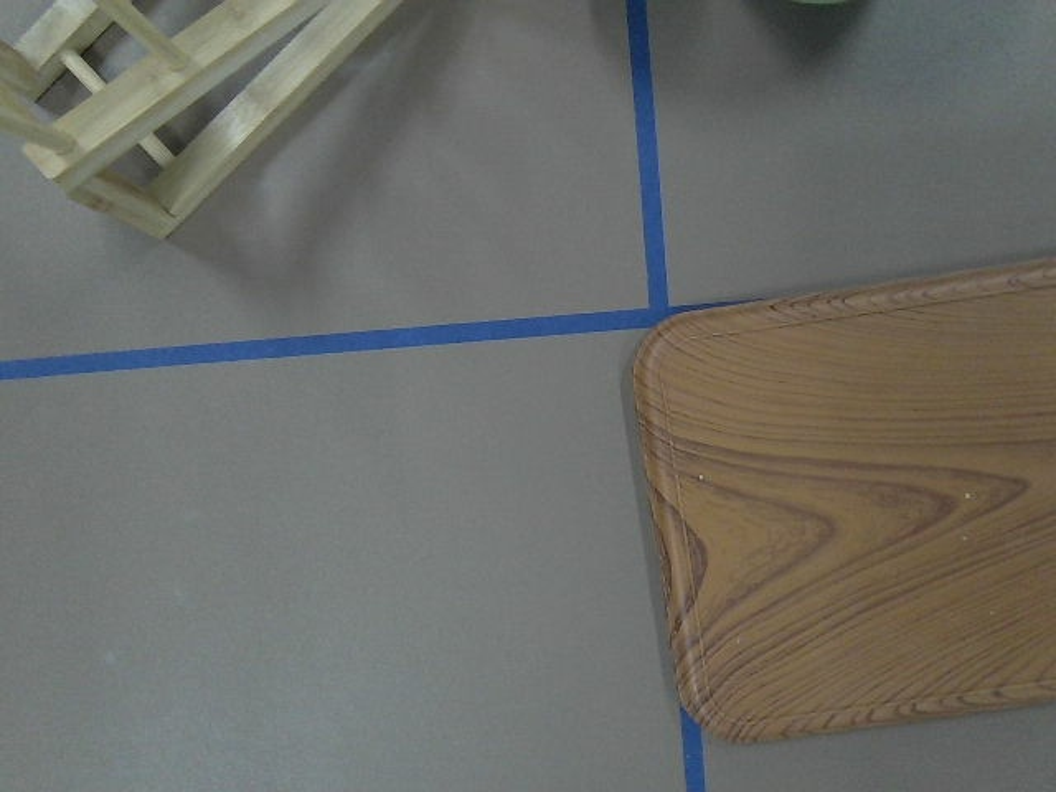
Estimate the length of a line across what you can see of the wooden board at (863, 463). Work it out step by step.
True size ≈ 21.4 cm
Endpoints: (839, 292), (901, 720)
Size in the image = √((901 − 839)² + (720 − 292)²) = 432 px
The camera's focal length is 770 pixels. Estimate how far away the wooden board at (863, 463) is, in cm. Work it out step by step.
Depth = focal length × true size / size in the image = 770 × 21.4 / 432 = 38.1 cm
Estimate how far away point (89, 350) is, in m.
0.409
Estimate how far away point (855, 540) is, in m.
0.379
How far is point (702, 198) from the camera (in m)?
0.393
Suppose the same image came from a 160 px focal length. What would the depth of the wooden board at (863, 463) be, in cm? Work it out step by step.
Depth = focal length × true size / size in the image = 160 × 21.4 / 432 = 7.9 cm
